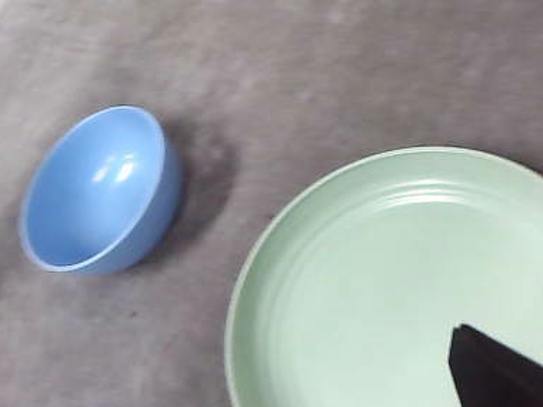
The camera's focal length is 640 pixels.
Operator: In this wrist-cam shot, is the plate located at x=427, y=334 right of the fingers?
(a) Yes
(b) No
Robot: (a) Yes
Operator: In this wrist-cam shot, is the bowl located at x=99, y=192 right of the fingers?
(a) Yes
(b) No
Robot: (b) No
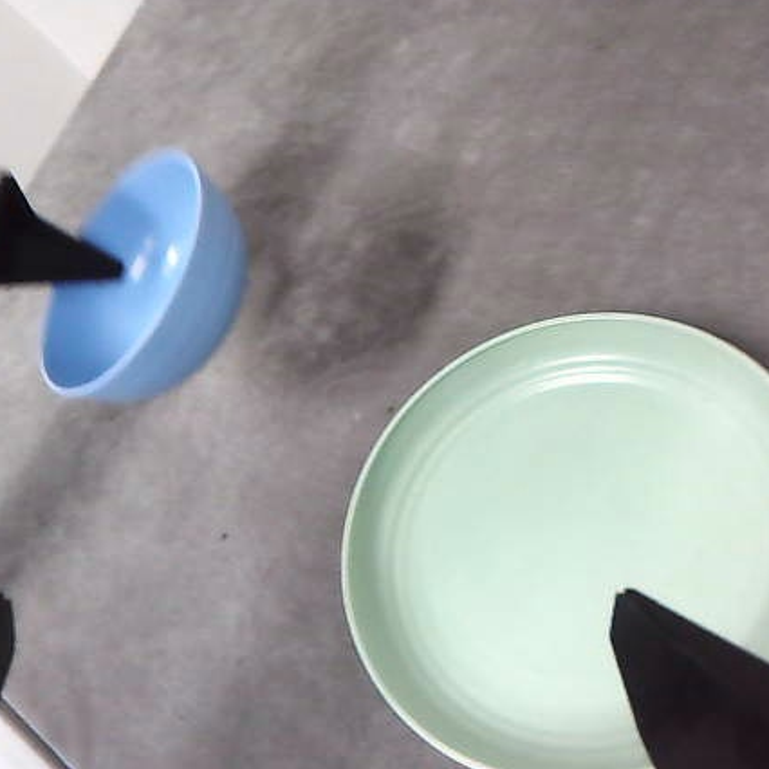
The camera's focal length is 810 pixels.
Operator: In this wrist-cam shot, is the plate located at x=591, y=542 right of the fingers?
(a) No
(b) Yes
Robot: (b) Yes
Operator: In this wrist-cam shot, is the bowl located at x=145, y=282 right of the fingers?
(a) No
(b) Yes
Robot: (a) No
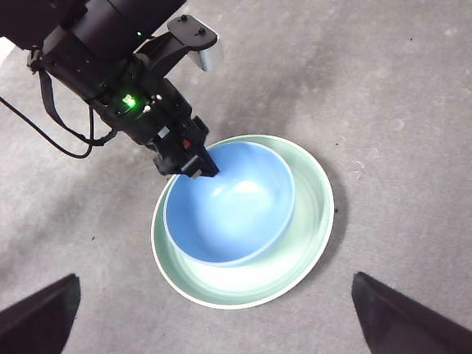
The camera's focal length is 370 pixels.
Operator: In this wrist-cam shot, is the green plate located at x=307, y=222 right of the fingers?
(a) Yes
(b) No
Robot: (a) Yes
Operator: In this wrist-cam shot, is the blue bowl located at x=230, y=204 right of the fingers?
(a) No
(b) Yes
Robot: (b) Yes
